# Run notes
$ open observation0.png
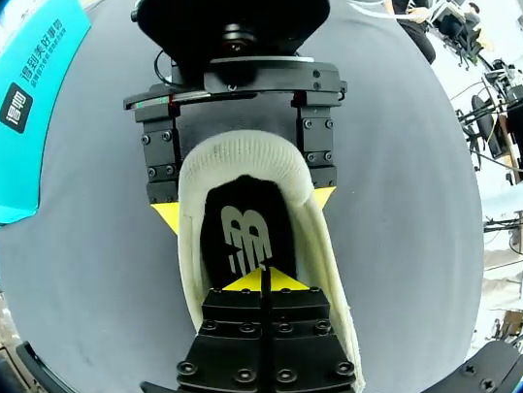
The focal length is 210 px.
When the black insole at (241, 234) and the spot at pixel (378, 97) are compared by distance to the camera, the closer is the black insole at (241, 234).
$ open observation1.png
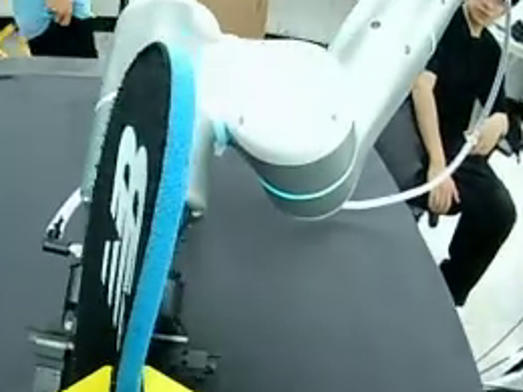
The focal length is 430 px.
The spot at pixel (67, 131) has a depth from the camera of 567 mm.
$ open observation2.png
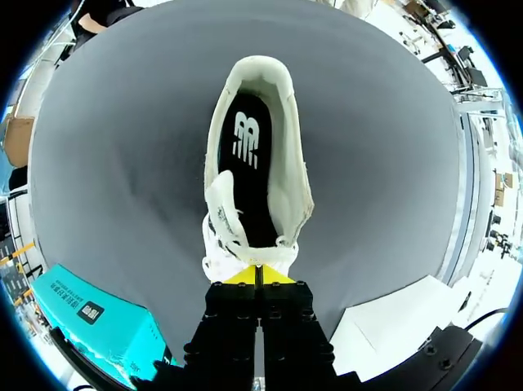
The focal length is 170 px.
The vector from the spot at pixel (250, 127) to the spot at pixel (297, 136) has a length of 67 mm.
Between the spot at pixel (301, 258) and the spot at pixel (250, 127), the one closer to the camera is the spot at pixel (250, 127).
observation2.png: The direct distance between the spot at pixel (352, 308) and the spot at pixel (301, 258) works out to 193 mm.
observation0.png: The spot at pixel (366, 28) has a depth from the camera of 233 mm.
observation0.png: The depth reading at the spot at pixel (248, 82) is 94 mm.
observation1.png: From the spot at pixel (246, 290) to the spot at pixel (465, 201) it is 1082 mm.
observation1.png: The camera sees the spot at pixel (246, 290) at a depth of 435 mm.
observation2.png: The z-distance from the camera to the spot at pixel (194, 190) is 213 mm.
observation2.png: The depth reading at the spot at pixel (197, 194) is 214 mm.
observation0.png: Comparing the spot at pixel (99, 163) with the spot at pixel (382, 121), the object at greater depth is the spot at pixel (382, 121).
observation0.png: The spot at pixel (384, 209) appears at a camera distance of 183 mm.
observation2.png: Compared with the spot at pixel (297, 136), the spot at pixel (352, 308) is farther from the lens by 146 mm.
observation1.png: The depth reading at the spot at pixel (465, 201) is 1267 mm.
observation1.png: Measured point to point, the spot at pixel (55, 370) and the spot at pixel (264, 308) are 222 mm apart.
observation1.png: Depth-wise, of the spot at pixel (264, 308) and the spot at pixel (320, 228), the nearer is the spot at pixel (264, 308).
